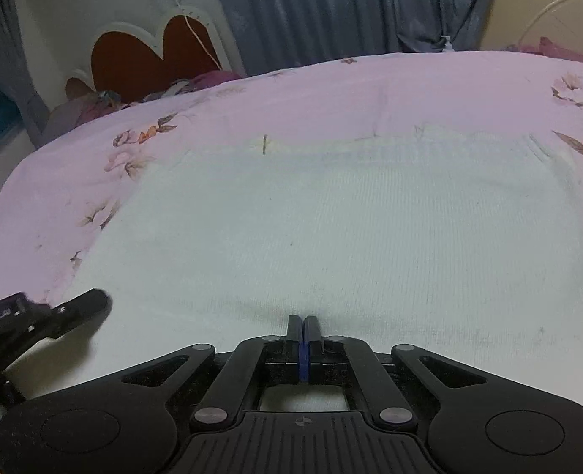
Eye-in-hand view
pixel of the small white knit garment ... [346, 227]
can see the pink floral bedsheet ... yes
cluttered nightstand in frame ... no
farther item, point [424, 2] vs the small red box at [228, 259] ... not found
